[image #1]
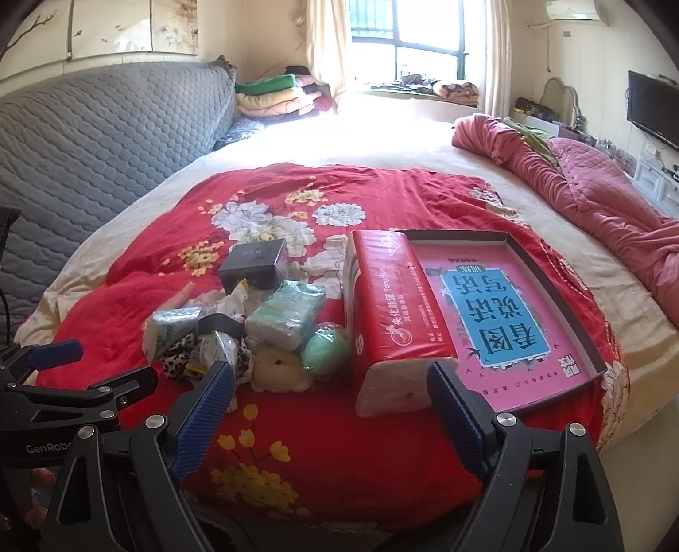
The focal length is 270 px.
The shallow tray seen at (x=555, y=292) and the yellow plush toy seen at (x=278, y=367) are 38.3 centimeters apart.
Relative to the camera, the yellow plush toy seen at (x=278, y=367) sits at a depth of 23.7 centimeters.
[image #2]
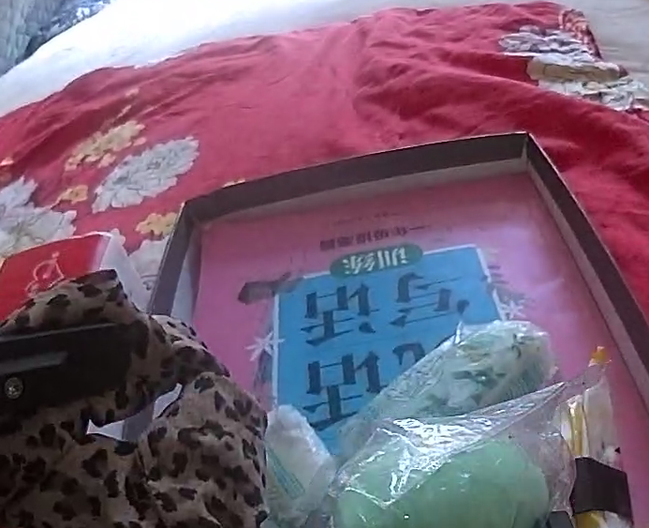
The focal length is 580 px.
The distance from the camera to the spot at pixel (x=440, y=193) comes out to 35.6 centimeters.
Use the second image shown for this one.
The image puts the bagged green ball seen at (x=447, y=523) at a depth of 9.1 centimeters.
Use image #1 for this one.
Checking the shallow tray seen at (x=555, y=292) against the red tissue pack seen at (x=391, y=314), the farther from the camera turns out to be the shallow tray.
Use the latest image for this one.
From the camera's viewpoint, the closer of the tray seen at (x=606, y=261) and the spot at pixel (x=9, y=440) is the spot at pixel (x=9, y=440).
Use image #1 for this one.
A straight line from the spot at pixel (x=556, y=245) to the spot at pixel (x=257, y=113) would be 194.3 centimeters long.
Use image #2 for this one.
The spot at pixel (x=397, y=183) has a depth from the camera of 36.5 centimeters.
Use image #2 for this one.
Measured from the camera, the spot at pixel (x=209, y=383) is 16.9 centimeters away.
